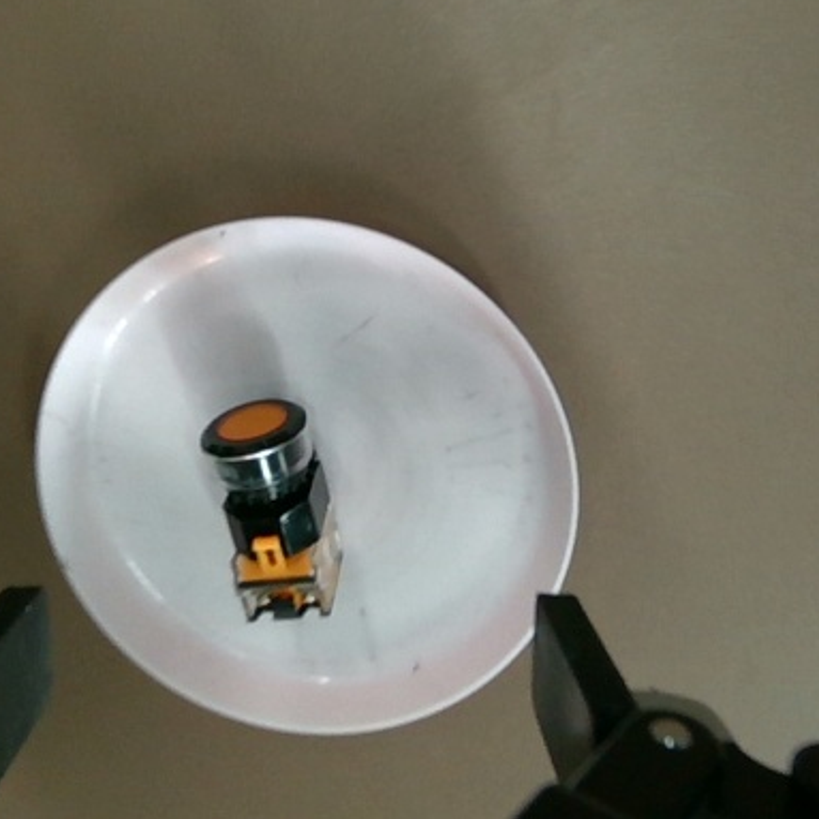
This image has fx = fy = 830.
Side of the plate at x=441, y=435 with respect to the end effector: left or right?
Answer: Right.
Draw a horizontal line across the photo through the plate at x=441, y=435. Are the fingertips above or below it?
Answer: Below.
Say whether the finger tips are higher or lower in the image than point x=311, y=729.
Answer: Higher.
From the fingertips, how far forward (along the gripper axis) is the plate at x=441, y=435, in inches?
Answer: 4.8 inches.
